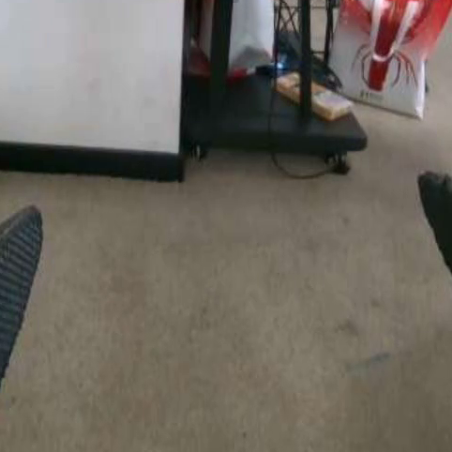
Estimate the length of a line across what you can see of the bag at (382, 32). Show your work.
Real size ≈ 25.6 cm
Opposite edges: (338, 20), (434, 47)
Apparent size = √((434 − 338)² + (47 − 20)²) = 100 px
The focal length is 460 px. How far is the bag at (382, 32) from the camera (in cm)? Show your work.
Distance = focal length × real size / apparent size = 460 × 25.6 / 100 = 117.8 cm
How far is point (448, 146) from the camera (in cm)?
117.1
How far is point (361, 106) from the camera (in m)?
1.313
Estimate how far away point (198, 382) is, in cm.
58.6
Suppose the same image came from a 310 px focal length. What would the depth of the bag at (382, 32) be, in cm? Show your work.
Distance = focal length × real size / apparent size = 310 × 25.6 / 100 = 79.4 cm
